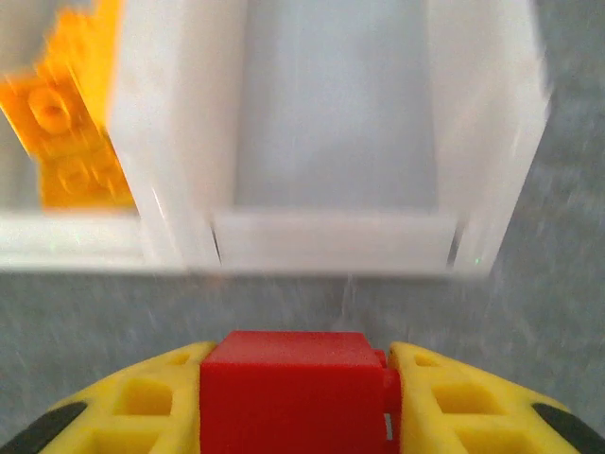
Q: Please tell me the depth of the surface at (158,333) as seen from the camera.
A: 17.8 cm
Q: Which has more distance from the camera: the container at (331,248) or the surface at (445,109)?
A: the surface at (445,109)
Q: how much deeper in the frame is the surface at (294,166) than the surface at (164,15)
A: 6.8 cm
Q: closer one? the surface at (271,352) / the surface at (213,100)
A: the surface at (271,352)
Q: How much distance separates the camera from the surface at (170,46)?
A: 11.7 cm
